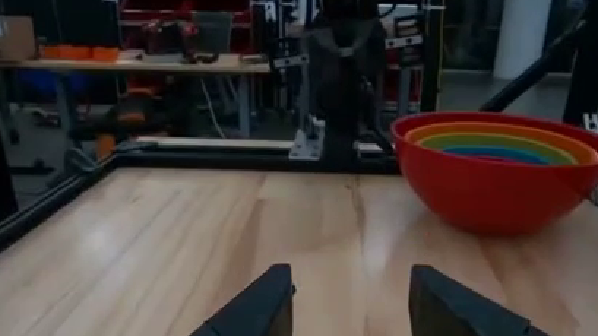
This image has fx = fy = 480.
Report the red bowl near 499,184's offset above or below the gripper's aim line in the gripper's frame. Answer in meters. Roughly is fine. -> Down: 0.09 meters.
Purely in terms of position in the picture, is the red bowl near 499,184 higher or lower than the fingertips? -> Higher.
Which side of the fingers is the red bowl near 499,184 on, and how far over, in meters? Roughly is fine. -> Right: 0.18 meters.
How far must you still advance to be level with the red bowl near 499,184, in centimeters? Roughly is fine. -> Approx. 38 centimeters.
